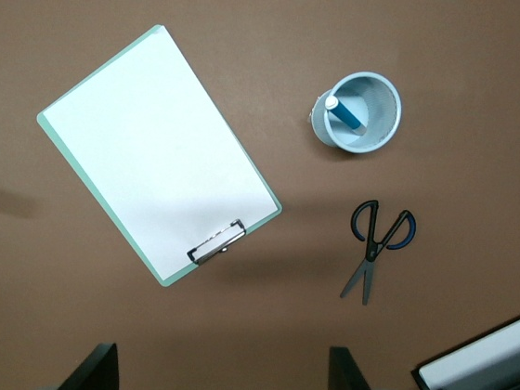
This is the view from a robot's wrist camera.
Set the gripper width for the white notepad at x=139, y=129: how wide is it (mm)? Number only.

282

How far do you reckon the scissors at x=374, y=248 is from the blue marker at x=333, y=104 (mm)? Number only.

243

